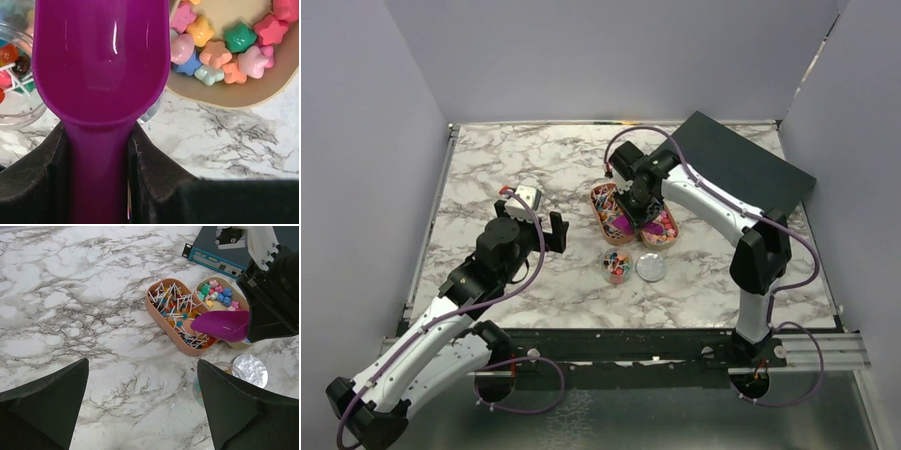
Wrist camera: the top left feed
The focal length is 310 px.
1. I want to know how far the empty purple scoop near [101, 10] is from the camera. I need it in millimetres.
I'd say 145 millimetres.
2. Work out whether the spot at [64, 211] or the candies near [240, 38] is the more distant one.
The candies near [240, 38], I'd say.
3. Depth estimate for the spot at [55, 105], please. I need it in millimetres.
I'd say 119 millimetres.
